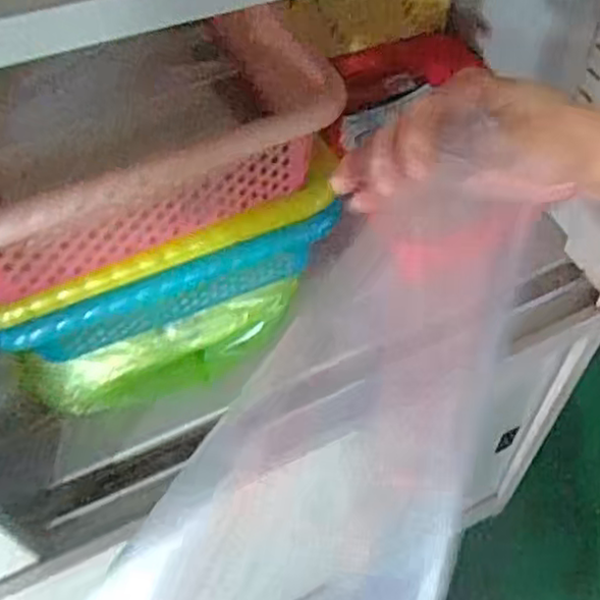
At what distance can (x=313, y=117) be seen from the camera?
0.388m

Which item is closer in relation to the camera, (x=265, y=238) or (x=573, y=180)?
(x=573, y=180)

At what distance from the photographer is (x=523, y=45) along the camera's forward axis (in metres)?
0.652

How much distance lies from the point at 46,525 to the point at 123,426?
0.275 ft

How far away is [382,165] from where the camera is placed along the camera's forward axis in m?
0.299

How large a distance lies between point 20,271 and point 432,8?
0.512m

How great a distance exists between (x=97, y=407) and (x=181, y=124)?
233 millimetres

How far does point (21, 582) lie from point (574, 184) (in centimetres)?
48.4

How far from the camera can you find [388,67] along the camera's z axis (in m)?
0.737

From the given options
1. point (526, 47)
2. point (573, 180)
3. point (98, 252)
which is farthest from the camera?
point (526, 47)

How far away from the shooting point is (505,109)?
1.012ft

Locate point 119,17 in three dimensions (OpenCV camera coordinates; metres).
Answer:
(-0.077, -0.121, 0.294)

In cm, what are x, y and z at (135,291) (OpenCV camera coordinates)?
(-10.5, -0.8, 47.7)

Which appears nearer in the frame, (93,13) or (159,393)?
(93,13)

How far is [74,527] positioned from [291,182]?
31.9 cm

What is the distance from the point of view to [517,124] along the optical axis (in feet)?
1.006

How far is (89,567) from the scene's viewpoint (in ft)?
1.912

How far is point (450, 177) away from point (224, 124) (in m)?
0.266

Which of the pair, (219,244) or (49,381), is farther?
(49,381)

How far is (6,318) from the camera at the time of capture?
443 mm

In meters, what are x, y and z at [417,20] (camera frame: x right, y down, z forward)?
(0.129, -0.310, 0.726)

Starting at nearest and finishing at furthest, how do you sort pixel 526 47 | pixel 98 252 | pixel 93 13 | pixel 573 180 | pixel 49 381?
pixel 93 13, pixel 573 180, pixel 98 252, pixel 49 381, pixel 526 47

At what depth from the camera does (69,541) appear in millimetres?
583
